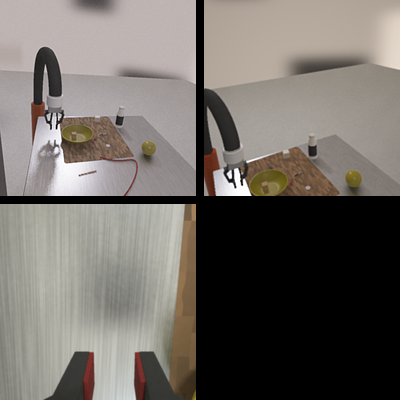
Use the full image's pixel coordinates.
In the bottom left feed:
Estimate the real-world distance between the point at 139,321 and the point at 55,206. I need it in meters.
0.081 meters

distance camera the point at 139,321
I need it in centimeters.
13.3 centimeters

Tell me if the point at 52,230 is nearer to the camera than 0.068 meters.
no

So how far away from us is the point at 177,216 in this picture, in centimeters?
11.7 centimeters

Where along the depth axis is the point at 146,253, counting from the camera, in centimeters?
12.3 centimeters

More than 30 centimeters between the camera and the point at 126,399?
no

